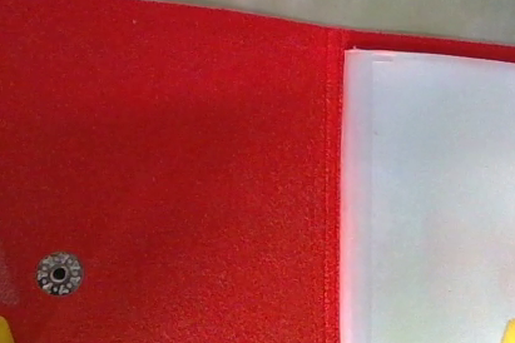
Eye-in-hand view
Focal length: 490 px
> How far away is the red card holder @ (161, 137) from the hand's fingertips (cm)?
4.1cm.
